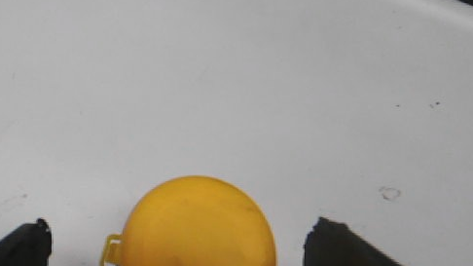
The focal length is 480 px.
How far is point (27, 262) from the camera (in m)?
0.10
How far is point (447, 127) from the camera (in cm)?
22.5
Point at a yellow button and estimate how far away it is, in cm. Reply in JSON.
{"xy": [199, 250], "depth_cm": 11.5}
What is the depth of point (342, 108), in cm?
22.1
